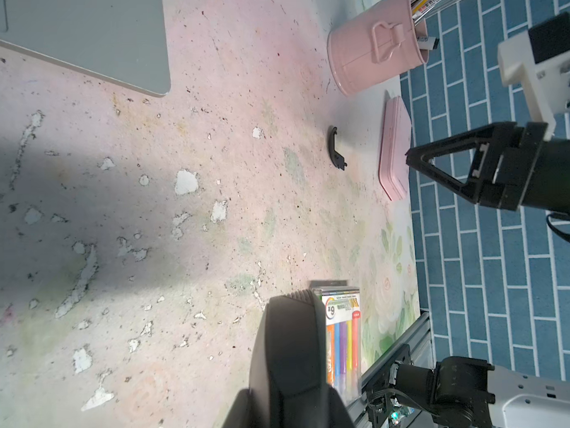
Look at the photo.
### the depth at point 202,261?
218 mm

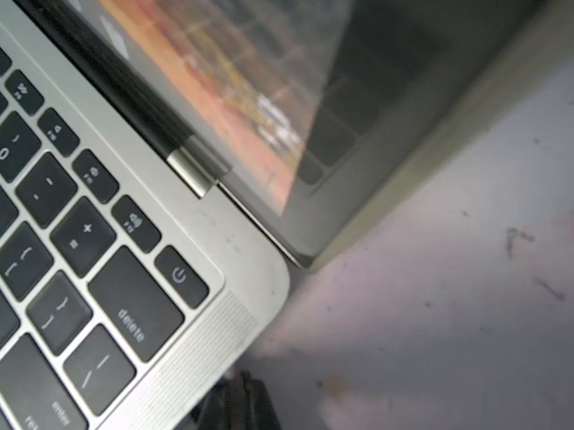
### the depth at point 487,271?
99 mm

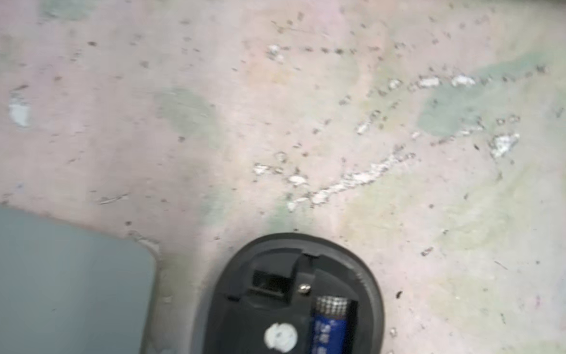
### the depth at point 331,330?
102 mm

